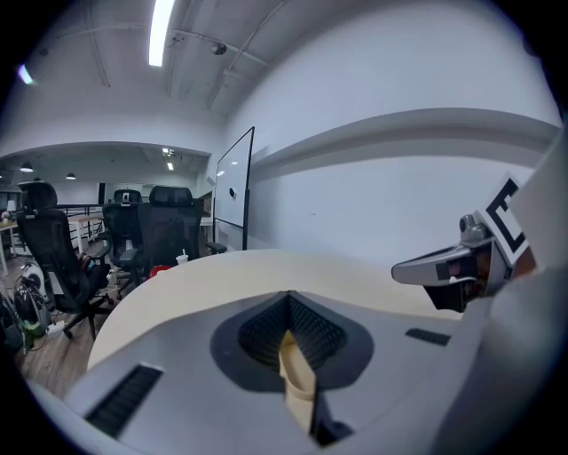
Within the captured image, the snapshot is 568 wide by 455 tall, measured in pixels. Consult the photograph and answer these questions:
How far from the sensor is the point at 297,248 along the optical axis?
108.3 centimetres

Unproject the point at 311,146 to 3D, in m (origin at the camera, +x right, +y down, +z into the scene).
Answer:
(0.207, -0.590, 0.886)

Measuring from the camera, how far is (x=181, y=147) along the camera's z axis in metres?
2.034

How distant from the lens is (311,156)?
3.154 feet

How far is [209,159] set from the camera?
8.351 ft

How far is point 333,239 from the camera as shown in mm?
841

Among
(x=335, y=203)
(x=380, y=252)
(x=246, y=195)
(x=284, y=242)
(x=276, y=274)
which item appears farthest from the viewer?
(x=284, y=242)

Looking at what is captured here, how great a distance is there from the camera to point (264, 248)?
4.805 feet

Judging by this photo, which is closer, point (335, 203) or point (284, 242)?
point (335, 203)

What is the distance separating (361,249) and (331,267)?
0.245 meters

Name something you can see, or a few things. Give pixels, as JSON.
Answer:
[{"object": "container", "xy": [297, 381]}]

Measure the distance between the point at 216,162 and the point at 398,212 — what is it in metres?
3.153

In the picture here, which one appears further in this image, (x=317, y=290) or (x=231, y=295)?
(x=317, y=290)

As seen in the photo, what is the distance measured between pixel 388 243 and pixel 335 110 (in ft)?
2.709

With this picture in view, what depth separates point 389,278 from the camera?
46.2 centimetres

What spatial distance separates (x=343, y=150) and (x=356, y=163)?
0.136 m

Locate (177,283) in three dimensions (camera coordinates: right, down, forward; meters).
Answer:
(-0.334, 0.178, 0.333)

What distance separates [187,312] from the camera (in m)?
0.237
